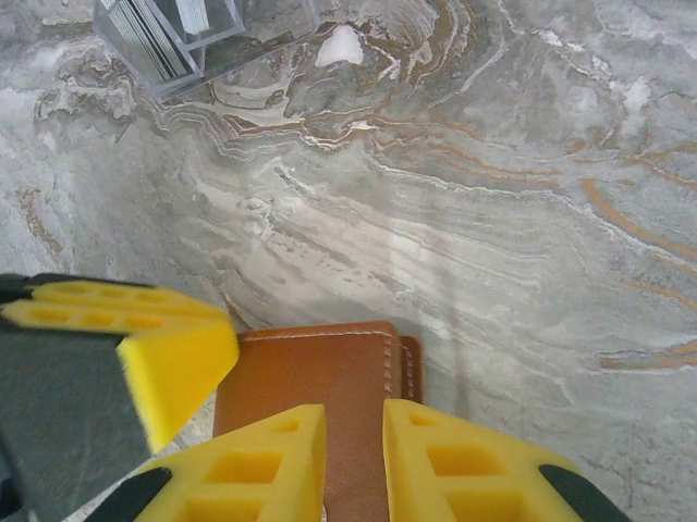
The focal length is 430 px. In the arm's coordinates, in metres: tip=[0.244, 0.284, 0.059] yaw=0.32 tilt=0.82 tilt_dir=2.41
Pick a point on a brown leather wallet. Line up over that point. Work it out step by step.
Brown leather wallet: at (342, 367)
Going straight down, the gripper lands at: (420, 405)
Gap right in the image: about -0.018 m
Gap up in the image: about 0.012 m
Image right, in the arm's axes = (cos(yaw), sin(yaw)) = (cos(0.32), sin(0.32)) = (0.949, 0.315)
Image up, in the arm's axes = (-sin(yaw), cos(yaw)) = (-0.315, 0.949)
Move = gap right * image right + gap up * image up = -0.018 * (0.949, 0.315) + 0.012 * (-0.315, 0.949) = (-0.021, 0.006) m
New position = tip + move = (0.244, 0.284) + (-0.021, 0.006) = (0.223, 0.290) m
Distance to move = sqrt((-0.021)^2 + 0.006^2) = 0.022 m
Lined up before the move (within 0.02 m)? 0.022 >= 0.02, so no
